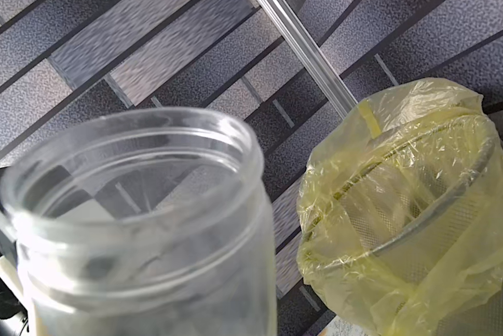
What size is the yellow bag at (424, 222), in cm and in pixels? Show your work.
Real span ≈ 26.1 cm
Endpoints: (333, 131), (495, 294)
Apparent span = √((495 - 333)² + (294 - 131)²) = 230 px
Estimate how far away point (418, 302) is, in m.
0.29
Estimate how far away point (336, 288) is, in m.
0.35
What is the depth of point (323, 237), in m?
0.45
